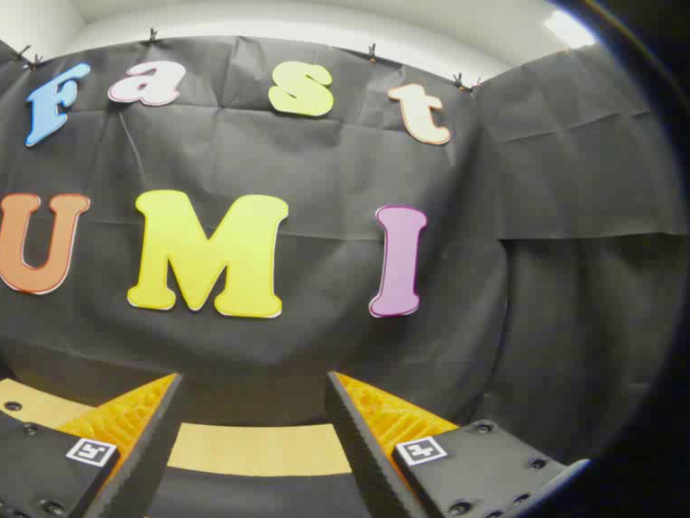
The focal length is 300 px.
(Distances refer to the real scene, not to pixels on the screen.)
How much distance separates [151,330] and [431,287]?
28.00 inches

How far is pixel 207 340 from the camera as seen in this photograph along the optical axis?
541mm

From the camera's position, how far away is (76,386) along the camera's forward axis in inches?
16.16

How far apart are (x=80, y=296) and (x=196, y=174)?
0.43 metres

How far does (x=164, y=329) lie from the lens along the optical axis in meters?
0.51

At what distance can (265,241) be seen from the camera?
2.017 feet

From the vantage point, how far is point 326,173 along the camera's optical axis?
0.70 meters

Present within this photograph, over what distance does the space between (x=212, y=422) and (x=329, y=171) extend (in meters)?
0.77

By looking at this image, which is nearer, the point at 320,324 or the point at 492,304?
the point at 320,324

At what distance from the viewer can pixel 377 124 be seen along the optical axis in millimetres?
784

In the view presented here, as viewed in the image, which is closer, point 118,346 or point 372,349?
point 118,346

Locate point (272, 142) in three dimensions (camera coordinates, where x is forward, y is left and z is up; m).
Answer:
(0.662, 0.165, 0.338)

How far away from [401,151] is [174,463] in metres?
1.03

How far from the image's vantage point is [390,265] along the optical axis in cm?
72.0

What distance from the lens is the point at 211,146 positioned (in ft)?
1.97

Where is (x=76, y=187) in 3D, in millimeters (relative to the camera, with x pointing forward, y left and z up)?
(451, 629, 210)

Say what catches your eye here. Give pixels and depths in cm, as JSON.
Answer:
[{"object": "table", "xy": [253, 448], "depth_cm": 47.9}]
